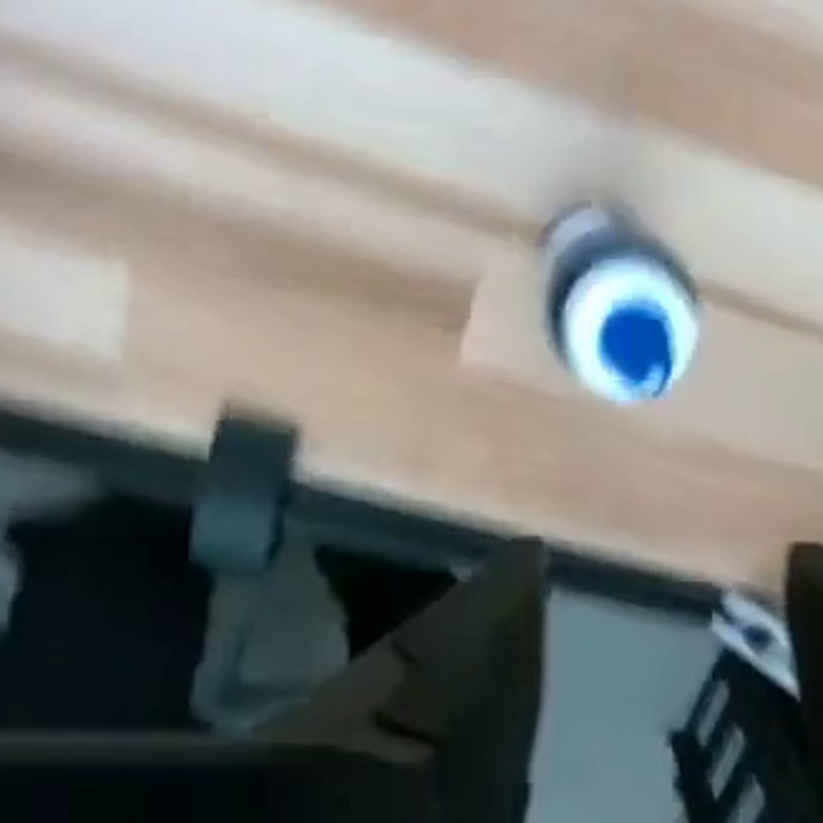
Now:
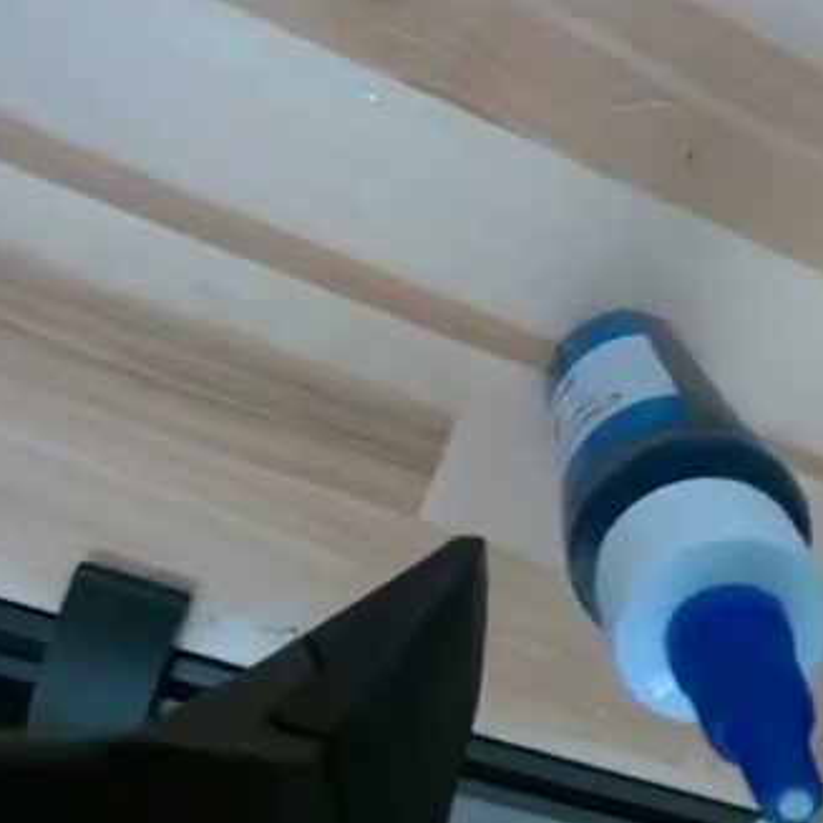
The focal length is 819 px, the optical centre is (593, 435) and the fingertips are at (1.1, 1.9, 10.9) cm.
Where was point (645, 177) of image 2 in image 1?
[599, 93]
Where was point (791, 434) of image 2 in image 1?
[719, 279]
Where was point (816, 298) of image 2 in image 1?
[730, 177]
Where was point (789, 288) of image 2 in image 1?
[709, 171]
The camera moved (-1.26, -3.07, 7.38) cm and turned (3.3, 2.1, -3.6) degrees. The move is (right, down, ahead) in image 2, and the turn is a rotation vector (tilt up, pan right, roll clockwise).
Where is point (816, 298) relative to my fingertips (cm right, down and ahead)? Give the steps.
Same point in image 1: (730, 177)
Lens distortion: small
Corrected for the turn = (730, 177) rotated by (-3.3, -2.1, 3.6) degrees = (711, 237)
Disparity in x = 711 - 816 = -105 px
Pixels from centre = 711 - 593 = 118 px
Depth = (focal length * move right - pixels from centre * move ahead) / disparity = (819 * (-1.26) - 118 * 7.38) / (-105) = (-1031.94 - 870.84) / (-105) = -1902.78 / (-105) = 18.1 cm
Right of the camera = (x - centre x) * depth / focal length = (816 - 593) * 18.1 / 819 = 4.9 cm
Down from the camera = (y - centre y) * depth / focal length = (298 - 435) * 18.1 / 819 = -3.0 cm
Offset = (right, down, depth) - fingertips = (4.9, -3.0, 18.1) - (1.1, 1.9, 10.9) = (3.8, -4.9, 7.2) cm
Between the fingers? no
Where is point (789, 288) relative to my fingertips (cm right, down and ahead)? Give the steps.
Same point in image 1: (709, 171)
Lens distortion: small
Corrected for the turn = (709, 171) rotated by (-3.3, -2.1, 3.6) degrees = (691, 230)
Disparity in x = 691 - 789 = -98 px
Pixels from centre = 691 - 593 = 98 px
Depth = (focal length * move right - pixels from centre * move ahead) / disparity = (819 * (-1.26) - 98 * 7.38) / (-98) = (-1031.94 - 723.24) / (-98) = -1755.18 / (-98) = 17.9 cm
Right of the camera = (x - centre x) * depth / focal length = (789 - 593) * 17.9 / 819 = 4.3 cm
Down from the camera = (y - centre y) * depth / focal length = (288 - 435) * 17.9 / 819 = -3.2 cm
Offset = (right, down, depth) - fingertips = (4.3, -3.2, 17.9) - (1.1, 1.9, 10.9) = (3.2, -5.1, 7.0) cm
Between the fingers? no
